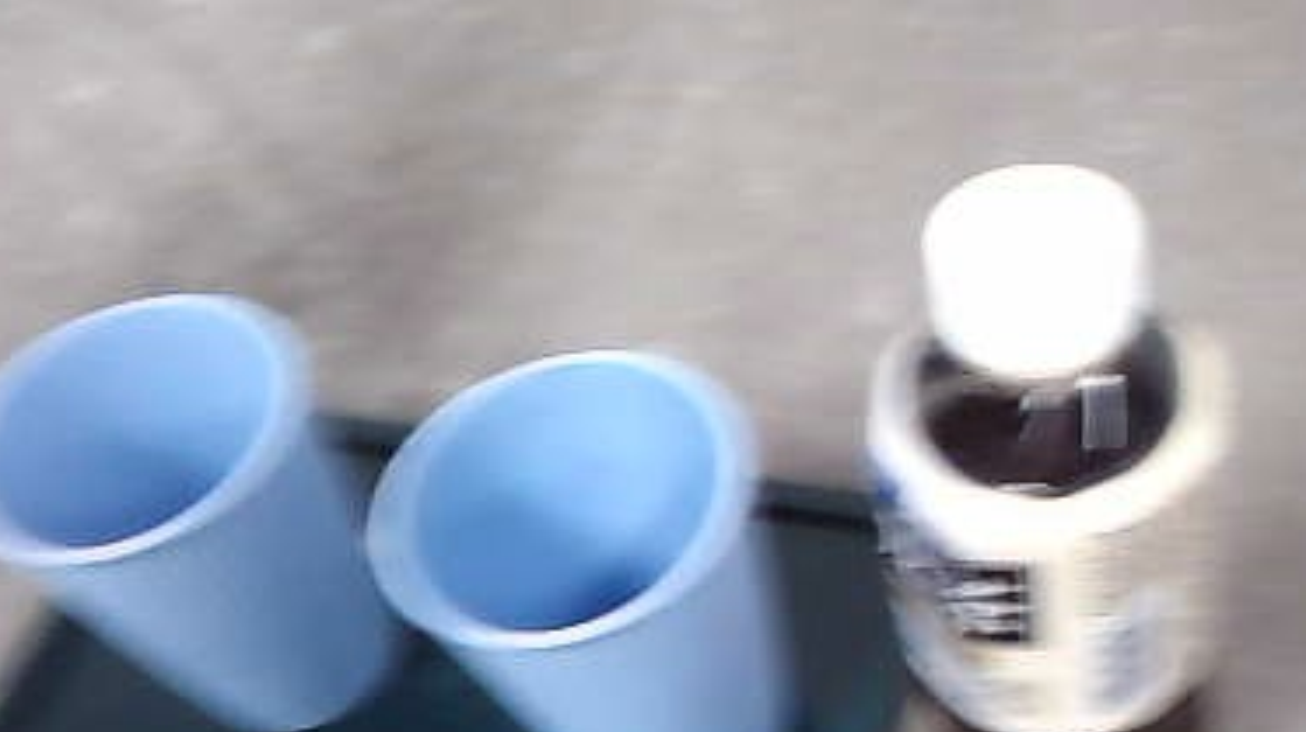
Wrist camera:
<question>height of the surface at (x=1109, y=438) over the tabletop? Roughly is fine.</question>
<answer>17 cm</answer>
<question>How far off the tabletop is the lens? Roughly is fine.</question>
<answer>38 cm</answer>
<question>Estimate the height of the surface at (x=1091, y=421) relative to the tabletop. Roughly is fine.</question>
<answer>18 cm</answer>
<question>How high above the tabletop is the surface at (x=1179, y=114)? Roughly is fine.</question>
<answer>0 cm</answer>
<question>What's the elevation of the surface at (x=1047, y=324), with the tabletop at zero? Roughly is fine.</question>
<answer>20 cm</answer>
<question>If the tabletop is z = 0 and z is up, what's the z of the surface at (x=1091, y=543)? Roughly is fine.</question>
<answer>16 cm</answer>
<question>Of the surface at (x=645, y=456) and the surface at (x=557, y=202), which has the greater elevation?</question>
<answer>The surface at (x=645, y=456)</answer>
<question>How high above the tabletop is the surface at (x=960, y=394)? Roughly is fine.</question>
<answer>18 cm</answer>
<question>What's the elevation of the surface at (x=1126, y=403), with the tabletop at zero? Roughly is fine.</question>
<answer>18 cm</answer>
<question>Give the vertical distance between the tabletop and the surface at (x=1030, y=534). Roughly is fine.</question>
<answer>17 cm</answer>
